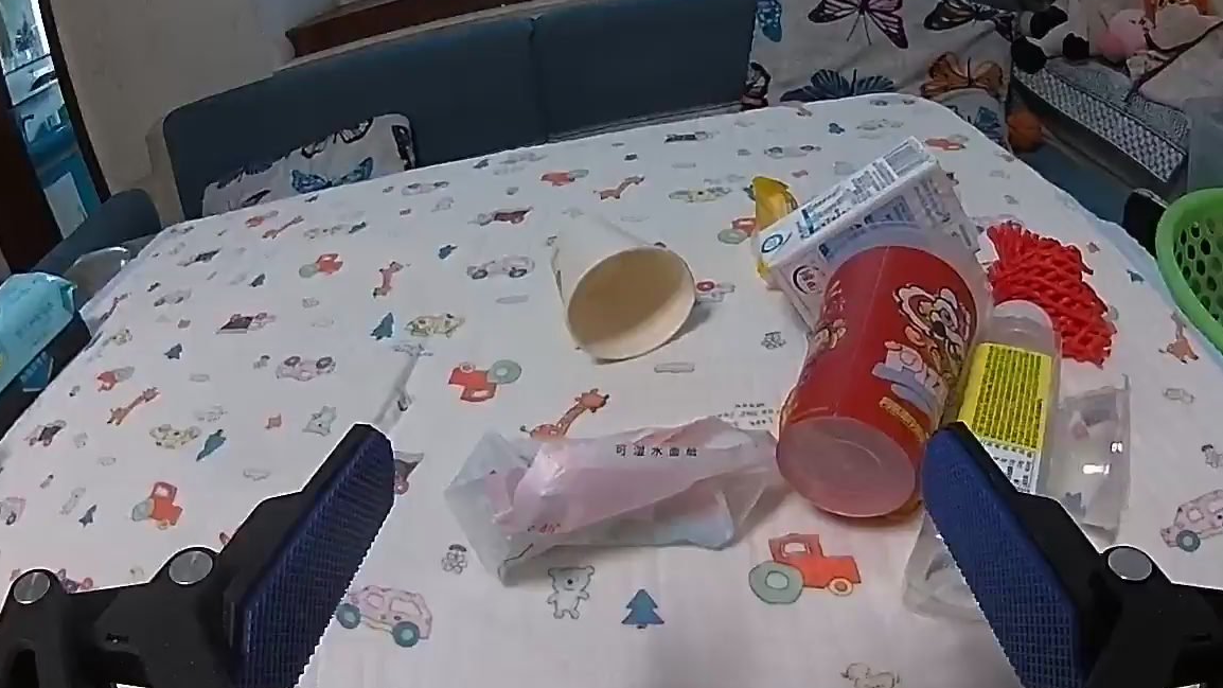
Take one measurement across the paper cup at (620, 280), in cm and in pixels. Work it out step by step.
Real span ≈ 7.1 cm
Opposite edges: (588, 352), (639, 241)
Apparent span = √((639 - 588)² + (352 - 241)²) = 122 px
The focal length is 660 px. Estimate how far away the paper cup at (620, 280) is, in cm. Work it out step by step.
Depth = focal length × real span / apparent span = 660 × 7.1 / 122 = 38.4 cm
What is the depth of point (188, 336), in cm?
46.0
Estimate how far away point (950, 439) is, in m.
0.099
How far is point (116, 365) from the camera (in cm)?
42.7
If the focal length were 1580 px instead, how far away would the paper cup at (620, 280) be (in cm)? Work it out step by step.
Depth = focal length × real span / apparent span = 1580 × 7.1 / 122 = 92.0 cm
